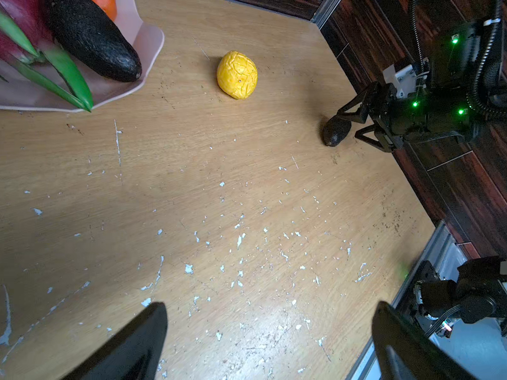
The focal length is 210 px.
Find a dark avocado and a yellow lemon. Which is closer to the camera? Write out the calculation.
Dark avocado: at (81, 25), depth ≈ 18.7 cm
Yellow lemon: at (237, 70), depth ≈ 34.1 cm
Compare the depths: 18.7 < 34.1
Closer to the camera: dark avocado
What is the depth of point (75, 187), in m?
0.222
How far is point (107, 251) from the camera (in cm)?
21.7
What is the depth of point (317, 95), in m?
0.553
